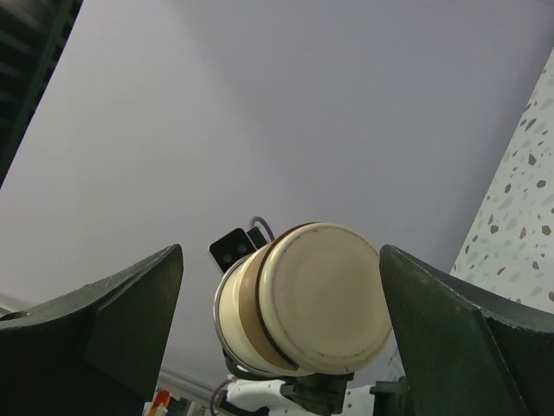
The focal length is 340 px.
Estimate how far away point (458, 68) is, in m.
0.700
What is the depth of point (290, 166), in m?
0.705
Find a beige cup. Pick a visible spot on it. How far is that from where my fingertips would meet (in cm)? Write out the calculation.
Where the fingertips would meet: at (280, 254), depth ≈ 14.9 cm
Beige cup: at (300, 307), depth ≈ 14.0 cm
Ahead = object depth - fingertip depth = 14.0 - 14.9 = -0.9 cm
Right of the fingertips ≈ 0.8 cm
Down from the fingertips ≈ 2.1 cm
Distance = sqrt(ahead^2 + right^2 + down^2) = sqrt((-0.9)^2 + 0.8^2 + 2.1^2) = 2.4 cm
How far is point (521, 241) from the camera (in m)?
0.535
